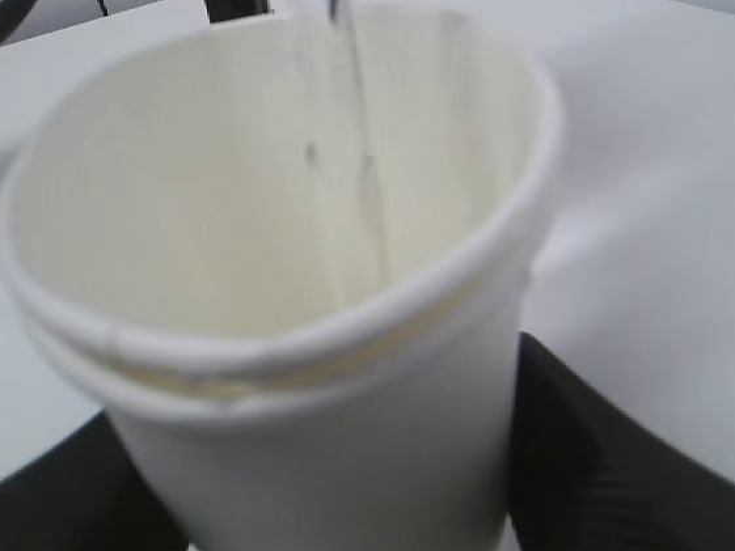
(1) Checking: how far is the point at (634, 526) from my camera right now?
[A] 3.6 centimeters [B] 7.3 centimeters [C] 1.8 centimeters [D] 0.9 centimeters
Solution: B
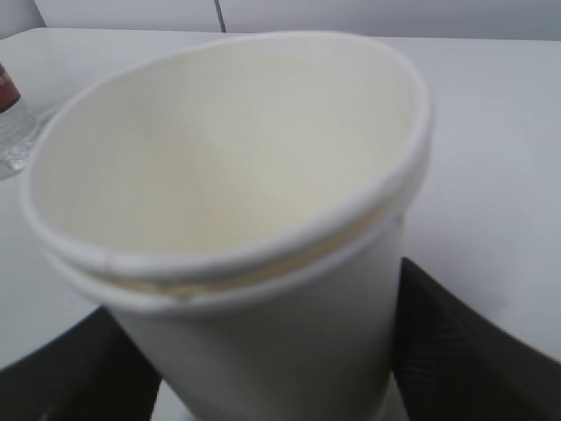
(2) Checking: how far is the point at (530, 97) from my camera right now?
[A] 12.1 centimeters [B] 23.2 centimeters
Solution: B
